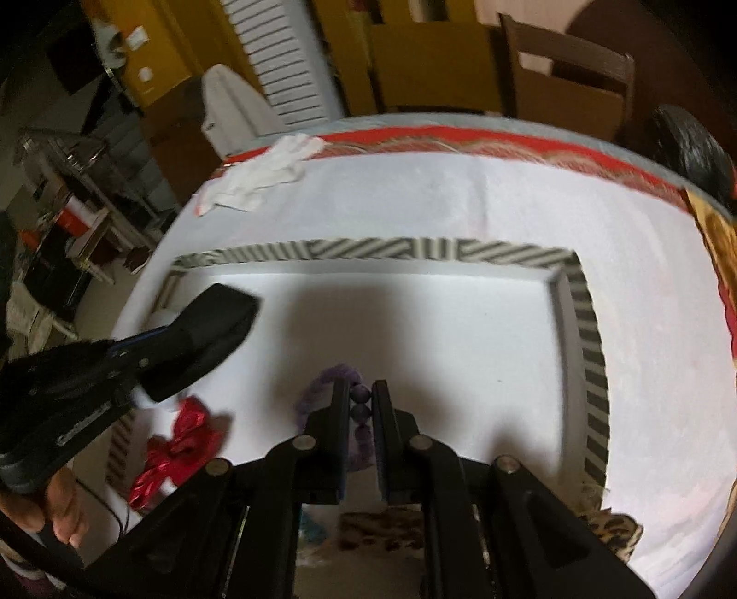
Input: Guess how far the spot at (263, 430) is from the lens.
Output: 169mm
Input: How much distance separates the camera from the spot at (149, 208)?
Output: 1621mm
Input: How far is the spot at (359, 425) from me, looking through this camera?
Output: 124mm
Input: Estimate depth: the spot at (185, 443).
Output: 150mm
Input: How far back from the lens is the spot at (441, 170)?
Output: 251mm
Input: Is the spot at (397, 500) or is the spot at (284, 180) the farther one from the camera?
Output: the spot at (284, 180)
